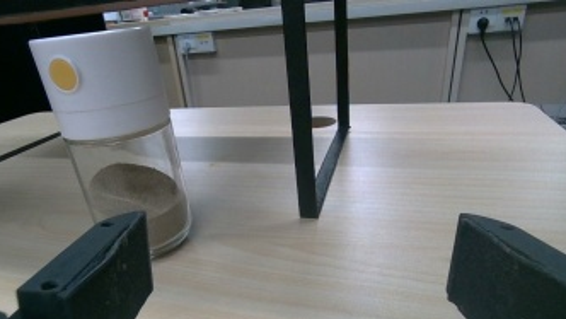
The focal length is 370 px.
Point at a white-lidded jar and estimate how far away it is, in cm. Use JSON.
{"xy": [115, 135], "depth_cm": 23.8}
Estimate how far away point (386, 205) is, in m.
0.326
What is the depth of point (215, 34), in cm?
145.5
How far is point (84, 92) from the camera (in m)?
0.223
